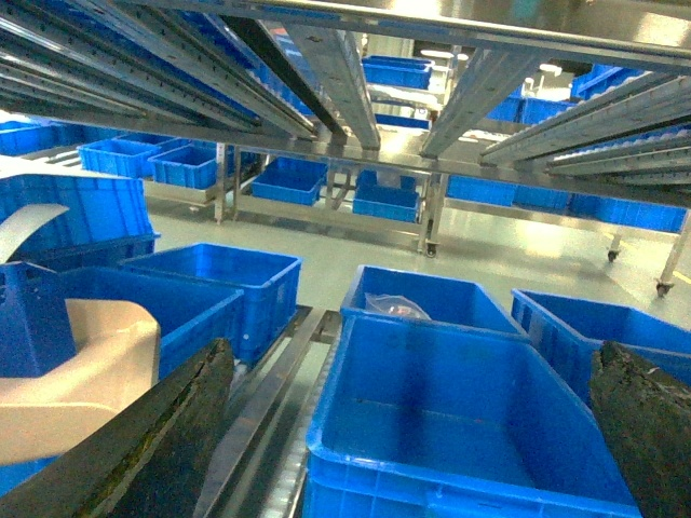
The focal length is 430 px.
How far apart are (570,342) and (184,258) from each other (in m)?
0.936

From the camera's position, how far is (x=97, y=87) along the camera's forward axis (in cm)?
75.7

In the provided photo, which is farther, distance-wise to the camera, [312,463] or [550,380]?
[550,380]

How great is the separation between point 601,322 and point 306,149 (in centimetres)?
91.1

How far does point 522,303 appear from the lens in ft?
3.658

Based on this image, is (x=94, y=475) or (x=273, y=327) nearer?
(x=94, y=475)

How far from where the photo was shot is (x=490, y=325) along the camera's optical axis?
0.955 metres

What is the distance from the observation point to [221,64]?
509mm

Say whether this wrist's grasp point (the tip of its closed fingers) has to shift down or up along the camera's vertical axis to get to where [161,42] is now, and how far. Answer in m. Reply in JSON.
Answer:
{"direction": "up", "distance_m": 0.227}

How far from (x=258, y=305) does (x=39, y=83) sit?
1.946ft

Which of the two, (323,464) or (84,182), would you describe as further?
(84,182)

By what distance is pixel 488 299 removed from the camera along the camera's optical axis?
1.020 meters

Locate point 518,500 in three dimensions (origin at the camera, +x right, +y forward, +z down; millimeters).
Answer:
(135, 352, 190)

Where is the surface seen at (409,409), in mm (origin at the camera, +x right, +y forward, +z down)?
(106, 806, 265)

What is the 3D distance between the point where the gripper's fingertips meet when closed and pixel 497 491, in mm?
321

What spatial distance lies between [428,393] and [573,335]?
29.7cm

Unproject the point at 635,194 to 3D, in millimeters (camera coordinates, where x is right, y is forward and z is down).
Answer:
(680, 1037, -177)

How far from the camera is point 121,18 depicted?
1.113ft

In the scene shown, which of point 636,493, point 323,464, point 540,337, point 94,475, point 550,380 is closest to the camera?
point 94,475

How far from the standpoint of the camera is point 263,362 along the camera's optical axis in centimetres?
95.4

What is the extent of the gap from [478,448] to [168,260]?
2.678 feet

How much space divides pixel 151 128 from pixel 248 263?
0.442 m

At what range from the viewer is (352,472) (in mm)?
366

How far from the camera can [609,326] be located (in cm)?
115.6

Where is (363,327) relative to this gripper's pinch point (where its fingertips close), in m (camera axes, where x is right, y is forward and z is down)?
(0.010, 0.681, 0.085)

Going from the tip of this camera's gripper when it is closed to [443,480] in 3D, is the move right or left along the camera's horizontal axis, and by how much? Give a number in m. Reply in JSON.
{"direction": "right", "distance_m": 0.066}

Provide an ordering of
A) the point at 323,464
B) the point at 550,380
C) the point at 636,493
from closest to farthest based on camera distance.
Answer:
the point at 636,493
the point at 323,464
the point at 550,380
